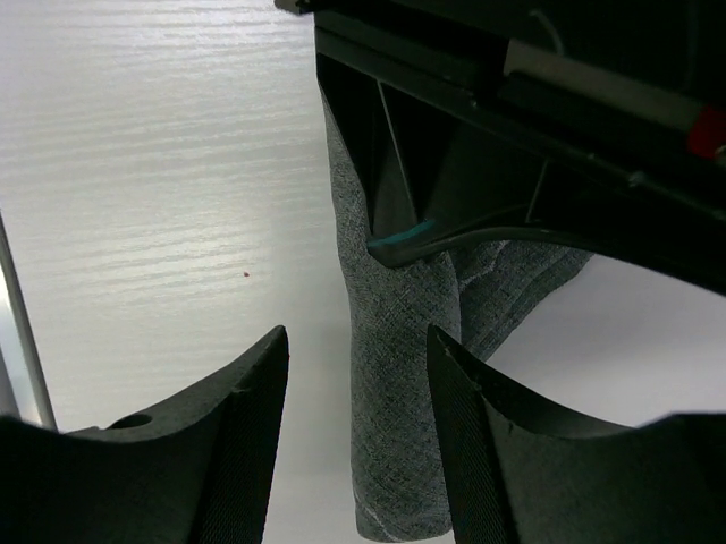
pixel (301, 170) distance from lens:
18.0 cm.
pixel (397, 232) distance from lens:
14.9 cm.
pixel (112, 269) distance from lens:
18.5 cm.
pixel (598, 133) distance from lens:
6.4 cm.
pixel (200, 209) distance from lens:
18.1 cm.
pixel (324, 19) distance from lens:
9.7 cm.
